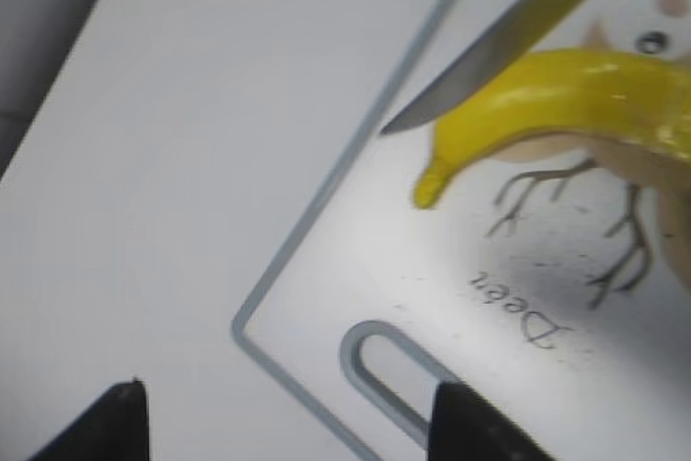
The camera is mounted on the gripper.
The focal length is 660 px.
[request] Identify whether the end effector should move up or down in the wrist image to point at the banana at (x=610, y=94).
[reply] Up
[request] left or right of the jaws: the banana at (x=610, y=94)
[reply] Right
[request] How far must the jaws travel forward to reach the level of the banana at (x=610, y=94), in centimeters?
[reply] Around 17.1 cm
